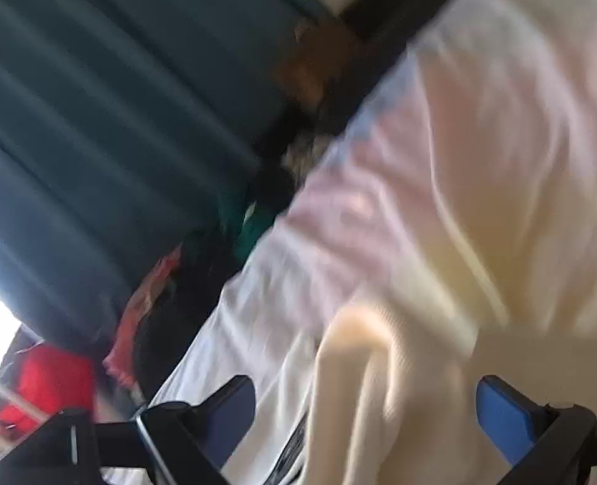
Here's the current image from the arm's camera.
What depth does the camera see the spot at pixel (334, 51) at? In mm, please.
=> 1370 millimetres, roughly.
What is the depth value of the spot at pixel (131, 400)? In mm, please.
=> Close to 1243 millimetres.
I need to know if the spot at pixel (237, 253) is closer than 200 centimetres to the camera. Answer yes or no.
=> yes
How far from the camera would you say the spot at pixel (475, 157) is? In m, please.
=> Somewhere near 0.291 metres.
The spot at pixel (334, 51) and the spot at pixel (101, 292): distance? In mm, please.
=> Roughly 1047 millimetres in a straight line.
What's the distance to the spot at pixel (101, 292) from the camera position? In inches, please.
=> 54.7 inches.
